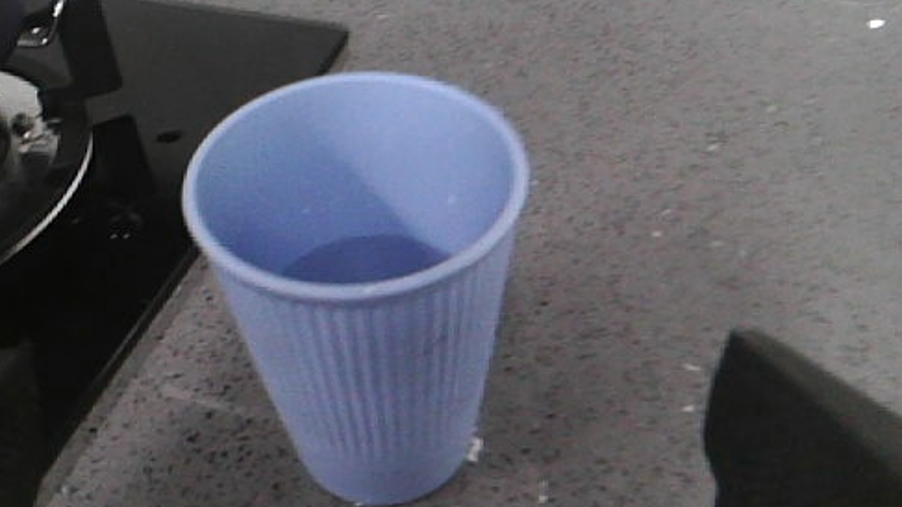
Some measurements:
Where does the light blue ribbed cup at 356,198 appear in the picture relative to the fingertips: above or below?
above

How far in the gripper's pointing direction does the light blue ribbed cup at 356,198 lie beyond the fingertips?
14.2 cm

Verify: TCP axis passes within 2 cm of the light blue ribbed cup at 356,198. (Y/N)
N

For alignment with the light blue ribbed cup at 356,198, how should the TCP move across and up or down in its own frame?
left: 0.6 cm; down: 3.1 cm

